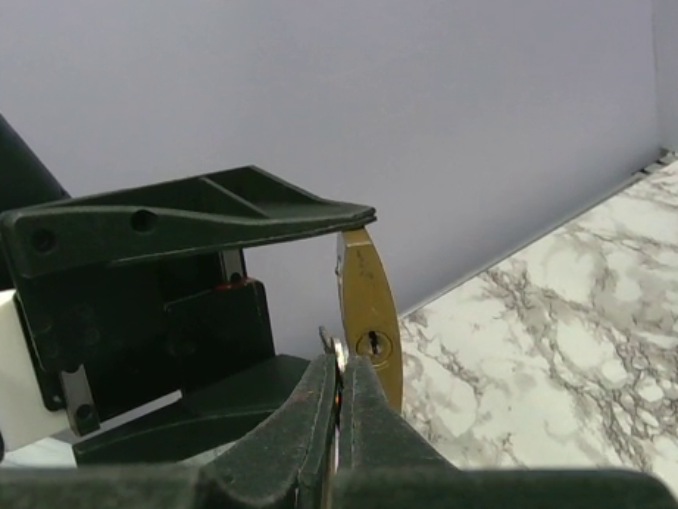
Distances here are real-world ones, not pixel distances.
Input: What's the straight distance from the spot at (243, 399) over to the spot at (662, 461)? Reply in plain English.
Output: The spot at (662, 461) lies at a distance from the spot at (243, 399) of about 436 mm.
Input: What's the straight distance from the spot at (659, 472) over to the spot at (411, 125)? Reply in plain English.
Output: The spot at (411, 125) lies at a distance from the spot at (659, 472) of about 470 mm.
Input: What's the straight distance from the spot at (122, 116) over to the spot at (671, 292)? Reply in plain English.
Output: The spot at (671, 292) lies at a distance from the spot at (122, 116) of about 629 mm.
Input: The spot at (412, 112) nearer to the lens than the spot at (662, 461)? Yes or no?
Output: No.
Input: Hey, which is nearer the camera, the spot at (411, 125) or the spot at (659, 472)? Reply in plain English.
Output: Between the spot at (411, 125) and the spot at (659, 472), the one closer to the camera is the spot at (659, 472).
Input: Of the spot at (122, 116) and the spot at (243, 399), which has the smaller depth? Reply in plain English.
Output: Of the spot at (122, 116) and the spot at (243, 399), the camera is closer to the spot at (243, 399).
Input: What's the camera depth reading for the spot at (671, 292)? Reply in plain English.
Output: The distance between the lens and the spot at (671, 292) is 638 mm.
